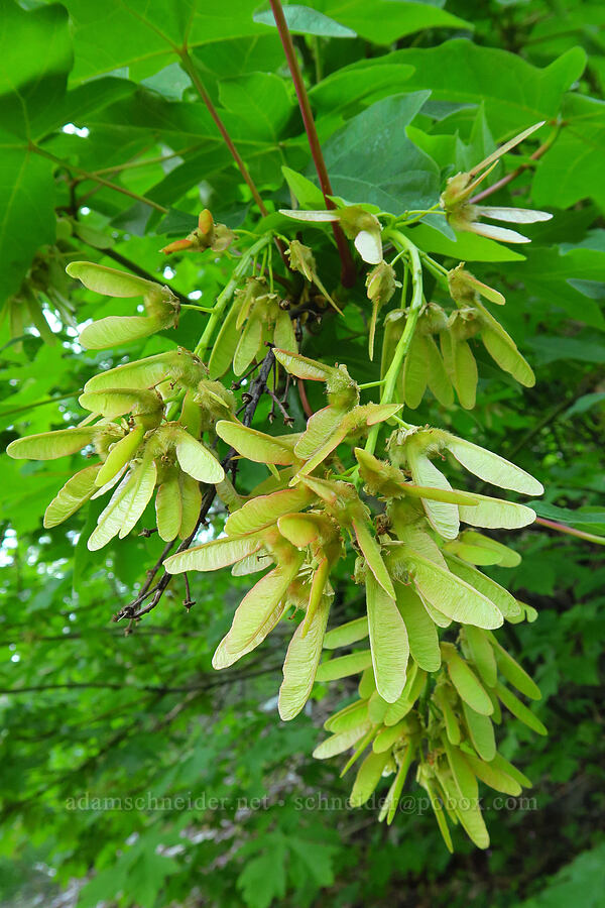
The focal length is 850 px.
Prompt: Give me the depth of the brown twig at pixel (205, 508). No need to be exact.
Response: 25 cm

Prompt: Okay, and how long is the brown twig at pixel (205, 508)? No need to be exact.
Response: 9 cm

